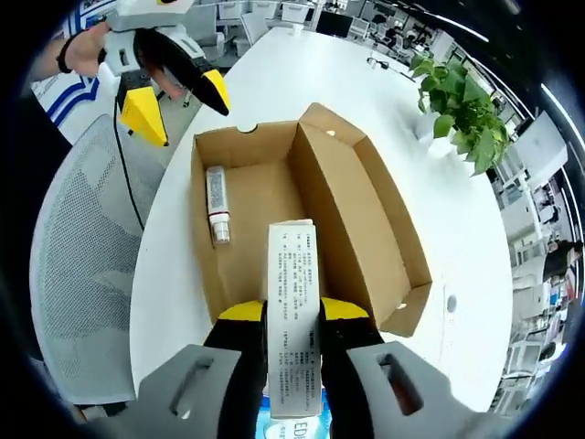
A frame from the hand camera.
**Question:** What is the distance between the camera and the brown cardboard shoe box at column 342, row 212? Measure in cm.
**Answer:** 21 cm.

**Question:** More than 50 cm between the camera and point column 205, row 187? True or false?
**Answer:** False.

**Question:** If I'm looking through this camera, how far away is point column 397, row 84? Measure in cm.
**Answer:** 67 cm.

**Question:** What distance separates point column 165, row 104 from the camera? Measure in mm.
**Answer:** 1371 mm.

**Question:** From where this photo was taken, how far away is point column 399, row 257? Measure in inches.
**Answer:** 11 in.

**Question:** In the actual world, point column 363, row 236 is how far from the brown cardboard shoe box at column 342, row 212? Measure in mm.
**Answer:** 41 mm.

